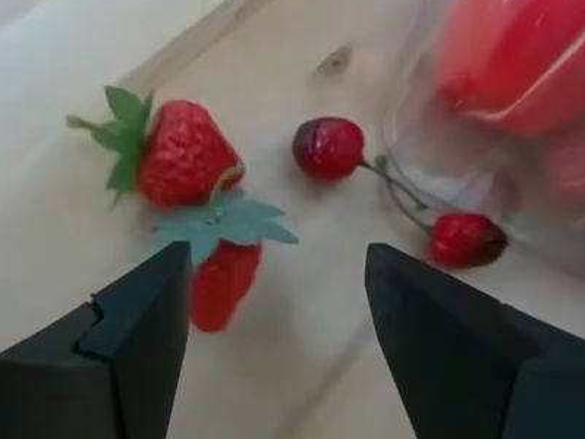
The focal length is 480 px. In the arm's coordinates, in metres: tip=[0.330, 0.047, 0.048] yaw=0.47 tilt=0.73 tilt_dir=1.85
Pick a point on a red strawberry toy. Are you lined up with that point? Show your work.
Red strawberry toy: pixel (172, 162)
Going straight down, the gripper lands at: (253, 284)
Offset right in the picture ≈ -0.025 m
Offset up in the picture ≈ 0.032 m
Picture right, in the arm's axes = (cos(yaw), sin(yaw)) = (cos(0.47), sin(0.47)) = (0.892, 0.453)
Picture up, in the arm's axes = (-sin(yaw), cos(yaw)) = (-0.453, 0.892)
Move = offset right * picture right + offset up * picture up = -0.025 * (0.892, 0.453) + 0.032 * (-0.453, 0.892) = (-0.037, 0.017) m
New position = tip + move = (0.330, 0.047) + (-0.037, 0.017) = (0.293, 0.064) m
Distance to move = sqrt((-0.037)^2 + 0.017^2) = 0.041 m
Lined up (within 0.02 m)? 0.041 >= 0.02, so no
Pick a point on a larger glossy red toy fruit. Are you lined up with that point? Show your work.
Larger glossy red toy fruit: pixel (547, 25)
Going straight down, the gripper lands at: (253, 284)
Offset right in the picture ≈ 0.080 m
Offset up in the picture ≈ 0.068 m
Picture right, in the arm's axes = (cos(yaw), sin(yaw)) = (cos(0.47), sin(0.47)) = (0.892, 0.453)
Picture up, in the arm's axes = (-sin(yaw), cos(yaw)) = (-0.453, 0.892)
Move = offset right * picture right + offset up * picture up = 0.080 * (0.892, 0.453) + 0.068 * (-0.453, 0.892) = (0.041, 0.097) m
New position = tip + move = (0.330, 0.047) + (0.041, 0.097) = (0.371, 0.144) m
Distance to move = sqrt(0.041^2 + 0.097^2) = 0.105 m
Lined up (within 0.02 m)? 0.105 >= 0.02, so no
